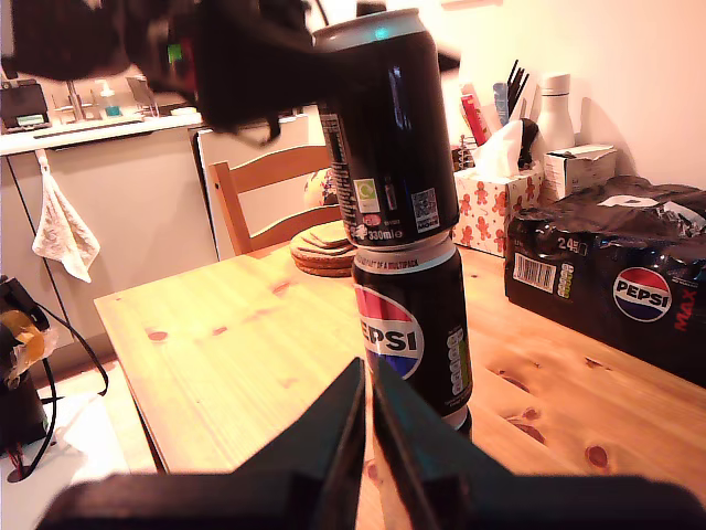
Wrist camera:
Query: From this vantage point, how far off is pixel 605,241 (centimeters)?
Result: From where the picture was taken, pixel 605,241 is about 53.7 cm away.
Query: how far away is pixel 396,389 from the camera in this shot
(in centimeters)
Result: The distance between the lens and pixel 396,389 is 10.9 cm.
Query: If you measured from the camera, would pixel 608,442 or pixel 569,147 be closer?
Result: Between pixel 608,442 and pixel 569,147, the one that comes first in depth is pixel 608,442.
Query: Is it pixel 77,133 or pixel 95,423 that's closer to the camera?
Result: Pixel 77,133 and pixel 95,423 differ in depth, and the closer of them is pixel 95,423.
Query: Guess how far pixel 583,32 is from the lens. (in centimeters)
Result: The camera is separated from pixel 583,32 by 74.5 cm.
